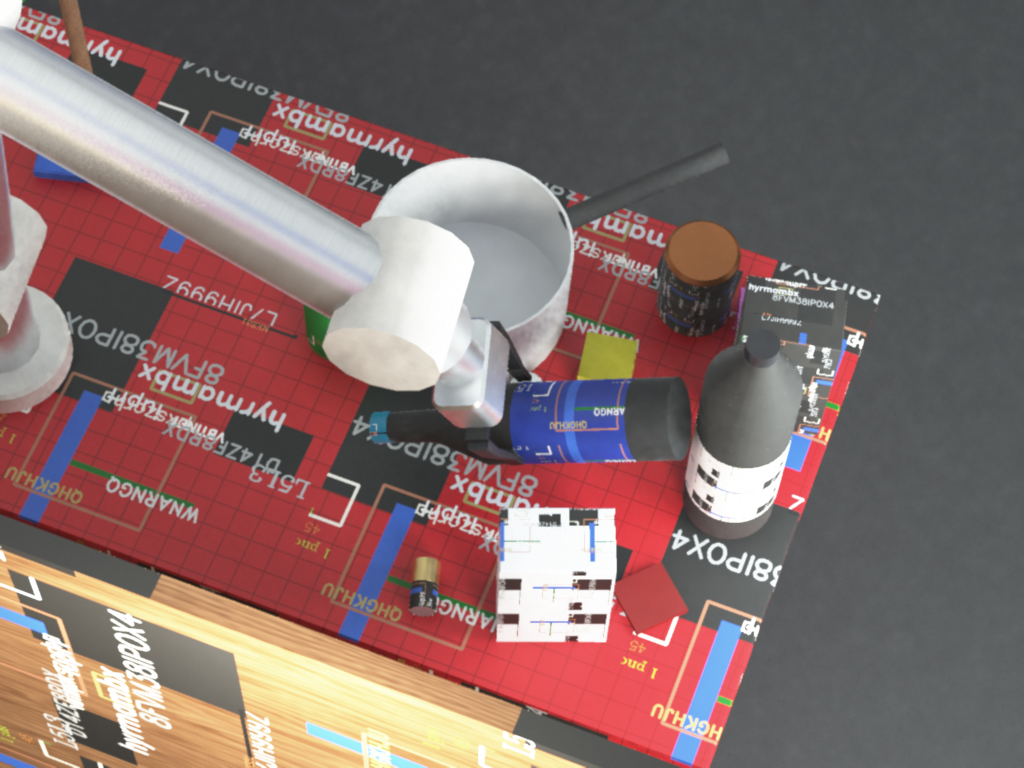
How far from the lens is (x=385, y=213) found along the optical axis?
248.3 cm

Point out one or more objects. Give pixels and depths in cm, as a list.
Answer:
- box (555, 574): 223.7 cm
- tile (649, 598): 239.4 cm

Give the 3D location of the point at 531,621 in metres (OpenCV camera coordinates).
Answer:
(0.018, 0.218, 2.334)

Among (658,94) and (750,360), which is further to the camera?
(658,94)

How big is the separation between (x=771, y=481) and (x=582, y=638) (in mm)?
229

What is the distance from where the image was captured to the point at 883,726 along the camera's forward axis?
9.790ft

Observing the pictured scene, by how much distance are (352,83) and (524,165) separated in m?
0.26

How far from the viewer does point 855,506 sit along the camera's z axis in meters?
3.12

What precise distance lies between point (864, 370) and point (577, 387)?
3.171 ft

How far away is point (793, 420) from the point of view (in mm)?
2249

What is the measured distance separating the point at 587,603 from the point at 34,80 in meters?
0.69

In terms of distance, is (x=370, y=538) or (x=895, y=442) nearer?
(x=370, y=538)

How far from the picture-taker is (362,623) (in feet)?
7.82

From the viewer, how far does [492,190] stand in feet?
8.29

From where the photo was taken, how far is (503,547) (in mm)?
2242

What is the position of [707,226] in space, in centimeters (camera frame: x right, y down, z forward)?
(18.9, -15.3, 246.4)

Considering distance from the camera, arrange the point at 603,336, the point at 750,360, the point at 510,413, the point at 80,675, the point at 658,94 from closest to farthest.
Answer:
1. the point at 80,675
2. the point at 750,360
3. the point at 510,413
4. the point at 603,336
5. the point at 658,94

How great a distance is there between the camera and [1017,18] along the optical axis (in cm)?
345.9
